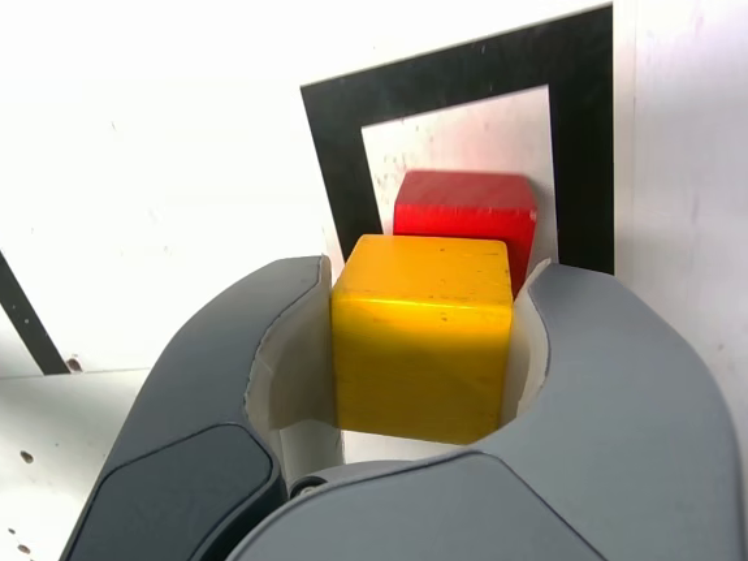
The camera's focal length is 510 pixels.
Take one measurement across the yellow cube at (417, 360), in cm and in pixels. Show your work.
Actual size: about 5.1 cm
Opposite edges: (413, 438), (425, 238)
Size in pixels = sqrt((425 - 413)^2 + (438 - 238)^2) = 200 px
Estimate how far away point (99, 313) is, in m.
0.251
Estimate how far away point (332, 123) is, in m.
0.180
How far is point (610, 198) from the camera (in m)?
0.169
